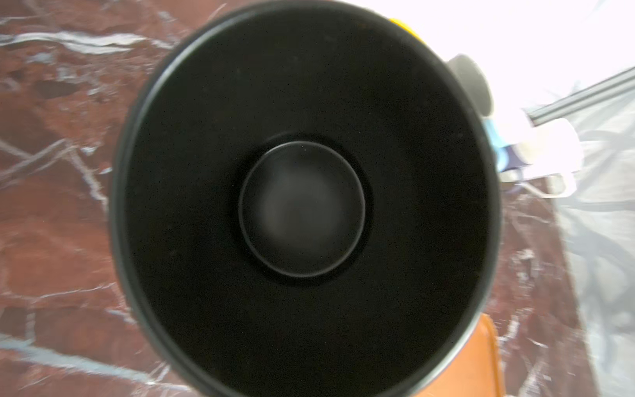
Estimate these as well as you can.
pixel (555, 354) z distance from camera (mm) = 498
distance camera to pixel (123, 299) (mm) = 196
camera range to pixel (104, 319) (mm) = 189
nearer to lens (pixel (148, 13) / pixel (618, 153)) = pixel (148, 13)
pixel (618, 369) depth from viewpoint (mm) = 583
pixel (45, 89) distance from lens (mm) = 197
